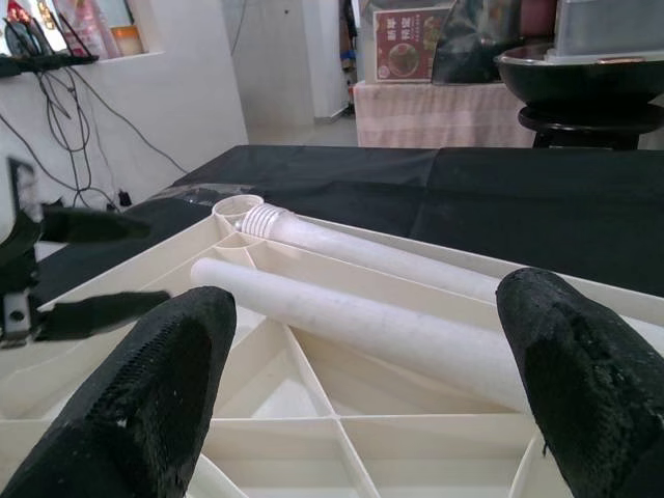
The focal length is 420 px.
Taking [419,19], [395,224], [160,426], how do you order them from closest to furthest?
[160,426] → [395,224] → [419,19]

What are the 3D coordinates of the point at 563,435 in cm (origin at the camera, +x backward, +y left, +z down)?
(-7.4, -4.1, 3.2)

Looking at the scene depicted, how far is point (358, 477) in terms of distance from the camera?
187 mm

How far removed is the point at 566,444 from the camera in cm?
7.3

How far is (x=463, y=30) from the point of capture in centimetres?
104.2

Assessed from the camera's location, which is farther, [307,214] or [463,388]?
[307,214]

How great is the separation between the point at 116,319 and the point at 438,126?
1.085 metres

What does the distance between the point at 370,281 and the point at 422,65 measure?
3.295 feet

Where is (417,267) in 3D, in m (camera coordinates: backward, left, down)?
(-0.297, -0.061, 0.012)

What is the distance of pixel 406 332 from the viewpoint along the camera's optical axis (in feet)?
0.690

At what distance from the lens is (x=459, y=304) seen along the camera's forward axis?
240mm

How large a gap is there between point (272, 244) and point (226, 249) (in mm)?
40

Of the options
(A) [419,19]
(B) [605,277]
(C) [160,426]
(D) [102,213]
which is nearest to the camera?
(C) [160,426]

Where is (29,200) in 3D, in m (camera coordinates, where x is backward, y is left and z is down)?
(-0.205, 0.144, -0.024)

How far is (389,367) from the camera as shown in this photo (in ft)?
0.817

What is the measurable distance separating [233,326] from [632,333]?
3.06 inches

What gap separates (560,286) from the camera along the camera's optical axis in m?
0.085

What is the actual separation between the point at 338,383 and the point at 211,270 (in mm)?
114

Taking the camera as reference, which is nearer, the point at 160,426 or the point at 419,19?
the point at 160,426

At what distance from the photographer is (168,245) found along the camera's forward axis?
38.2 cm

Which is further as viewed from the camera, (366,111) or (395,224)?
(366,111)

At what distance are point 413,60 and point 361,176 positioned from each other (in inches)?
28.38

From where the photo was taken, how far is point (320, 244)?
1.105ft
